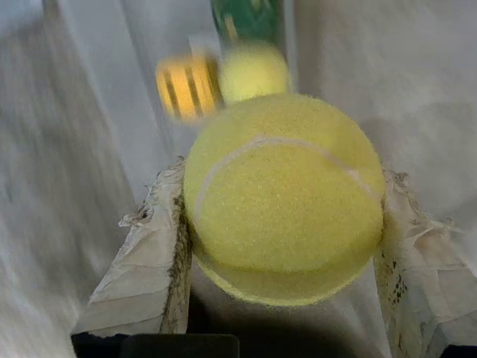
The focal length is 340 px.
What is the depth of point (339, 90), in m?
0.36
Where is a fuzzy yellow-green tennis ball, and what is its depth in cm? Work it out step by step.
Location: (254, 70)
Endpoints: (218, 77), (285, 63)
Size in the image = √((285 - 218)² + (77 - 63)²) = 68 px
Real size ≈ 6.2 cm
Depth = focal length · real size / size in the image = 340 · 6.2 / 68 = 31.0 cm
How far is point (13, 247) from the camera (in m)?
0.60
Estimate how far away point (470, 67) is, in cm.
32.5
